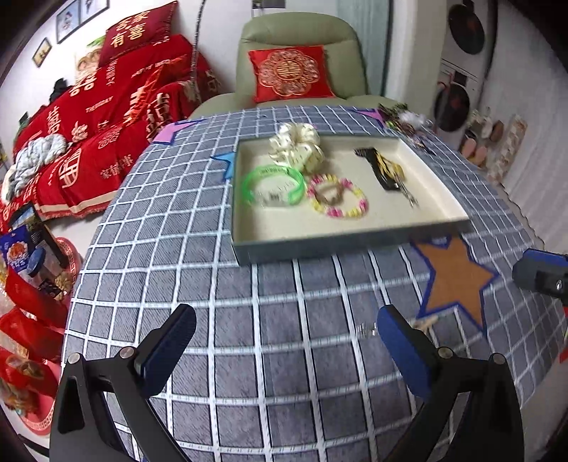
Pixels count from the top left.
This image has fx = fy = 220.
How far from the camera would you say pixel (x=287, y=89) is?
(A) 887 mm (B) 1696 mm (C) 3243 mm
A

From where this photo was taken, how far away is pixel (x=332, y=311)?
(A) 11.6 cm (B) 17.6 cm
B

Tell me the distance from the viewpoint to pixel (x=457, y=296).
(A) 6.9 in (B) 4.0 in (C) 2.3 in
A

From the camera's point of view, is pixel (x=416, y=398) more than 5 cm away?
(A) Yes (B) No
A

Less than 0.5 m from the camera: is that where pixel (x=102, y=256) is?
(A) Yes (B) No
A

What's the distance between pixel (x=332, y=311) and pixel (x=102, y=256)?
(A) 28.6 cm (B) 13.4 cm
A

